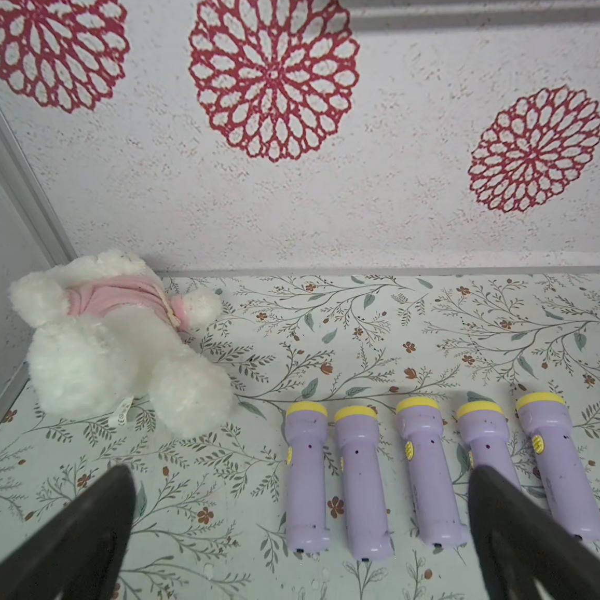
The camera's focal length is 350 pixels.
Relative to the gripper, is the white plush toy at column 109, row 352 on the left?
Yes.
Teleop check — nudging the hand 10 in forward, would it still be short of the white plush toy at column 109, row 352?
No.
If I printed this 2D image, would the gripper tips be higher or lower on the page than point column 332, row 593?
Higher.
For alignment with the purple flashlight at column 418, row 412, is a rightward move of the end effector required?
Yes.
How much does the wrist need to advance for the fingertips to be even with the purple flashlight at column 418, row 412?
About 20.1 cm.
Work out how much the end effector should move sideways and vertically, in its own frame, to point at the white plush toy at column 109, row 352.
Left: 15.6 cm and down: 8.2 cm.
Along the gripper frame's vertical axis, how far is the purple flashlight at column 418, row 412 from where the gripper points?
Down: 18.3 cm.
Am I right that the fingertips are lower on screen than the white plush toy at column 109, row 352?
Yes.
